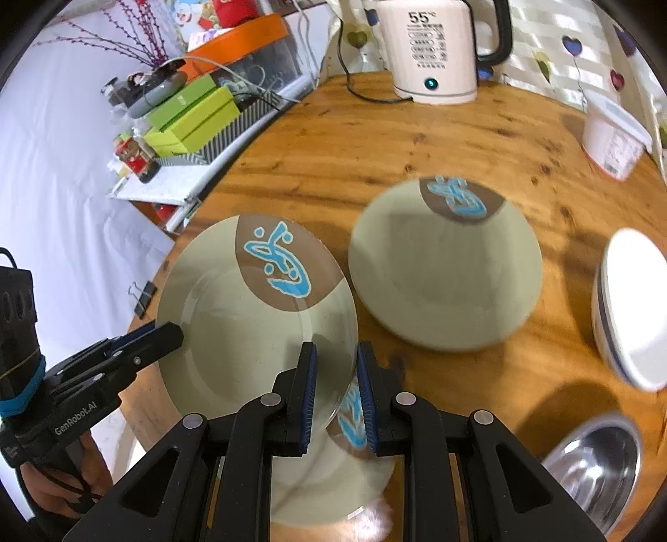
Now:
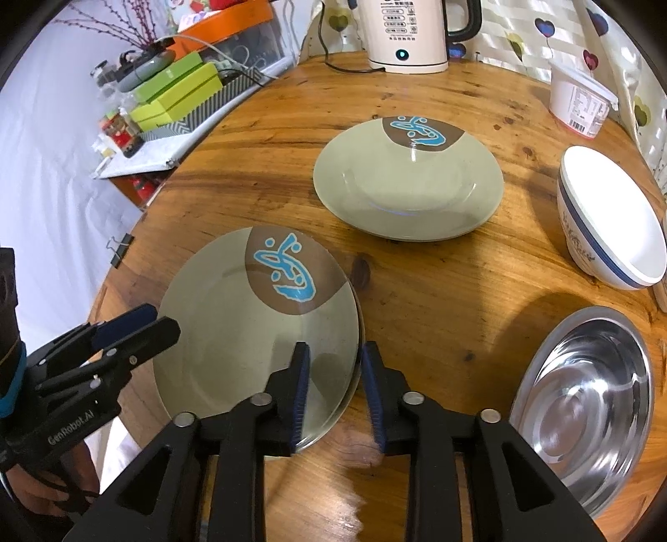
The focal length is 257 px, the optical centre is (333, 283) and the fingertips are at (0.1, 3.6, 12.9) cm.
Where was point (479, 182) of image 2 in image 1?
[521, 273]
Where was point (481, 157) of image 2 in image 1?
[523, 239]
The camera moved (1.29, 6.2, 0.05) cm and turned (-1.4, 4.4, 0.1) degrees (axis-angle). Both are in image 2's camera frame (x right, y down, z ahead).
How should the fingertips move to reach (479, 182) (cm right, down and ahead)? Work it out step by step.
Match in image 1: (521, 273)
Lens distortion: too large to triangulate
Depth by eye: about 15.9 cm
Right of the camera: about 11.0 cm
Down from the camera: about -7.6 cm
From the fingertips = (right, down, depth) - fingertips = (11.0, -7.6, 15.9) - (0.1, 3.6, 12.9) = (10.9, -11.2, 3.0) cm
Is that point where the fingertips would close? no
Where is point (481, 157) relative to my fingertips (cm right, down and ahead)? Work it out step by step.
Match in image 1: (523, 239)
Lens distortion: too large to triangulate
Depth by eye: about 16.5 cm
Right of the camera: about 12.1 cm
Down from the camera: about -10.2 cm
From the fingertips = (right, down, depth) - fingertips = (12.1, -10.2, 16.5) - (0.1, 3.6, 12.9) = (12.0, -13.8, 3.6) cm
Is that point where the fingertips would close? no
